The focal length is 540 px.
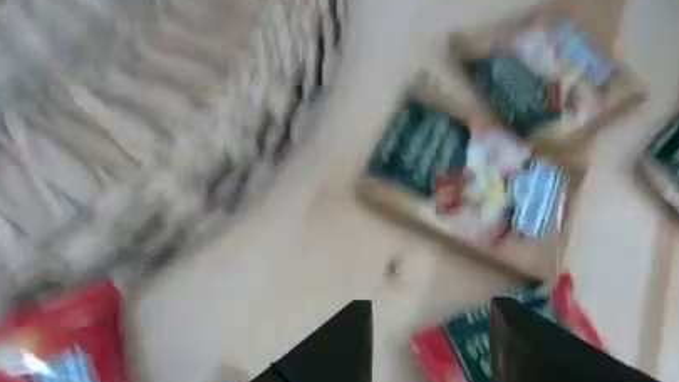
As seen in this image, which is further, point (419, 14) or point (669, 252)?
point (419, 14)

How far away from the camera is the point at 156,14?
20.5 centimetres

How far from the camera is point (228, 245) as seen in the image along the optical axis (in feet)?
0.552

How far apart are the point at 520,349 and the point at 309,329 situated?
88 mm

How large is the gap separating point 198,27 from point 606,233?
169mm

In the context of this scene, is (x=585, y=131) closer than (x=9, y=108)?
No

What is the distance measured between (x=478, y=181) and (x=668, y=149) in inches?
3.69

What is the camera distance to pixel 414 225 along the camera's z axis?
18.3cm

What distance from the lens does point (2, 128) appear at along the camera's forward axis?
6.79 inches

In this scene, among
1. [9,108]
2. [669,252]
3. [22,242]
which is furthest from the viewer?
[669,252]

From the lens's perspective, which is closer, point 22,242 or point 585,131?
point 22,242

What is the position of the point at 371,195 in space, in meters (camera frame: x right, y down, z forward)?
(0.011, 0.002, 0.185)

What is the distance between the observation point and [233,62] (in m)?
0.200

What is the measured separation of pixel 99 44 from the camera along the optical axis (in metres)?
0.194

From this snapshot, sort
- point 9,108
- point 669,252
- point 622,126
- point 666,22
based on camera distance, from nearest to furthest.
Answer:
point 9,108 < point 669,252 < point 622,126 < point 666,22

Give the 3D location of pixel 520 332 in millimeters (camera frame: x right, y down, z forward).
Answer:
(29, 23, 84)

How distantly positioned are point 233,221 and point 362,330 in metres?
0.093

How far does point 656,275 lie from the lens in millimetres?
192

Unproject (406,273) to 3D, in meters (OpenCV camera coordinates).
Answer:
(0.022, 0.027, 0.175)

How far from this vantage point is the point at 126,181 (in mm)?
170

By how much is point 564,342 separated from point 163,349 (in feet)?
0.363

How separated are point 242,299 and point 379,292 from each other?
0.042 metres

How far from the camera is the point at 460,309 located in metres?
0.172
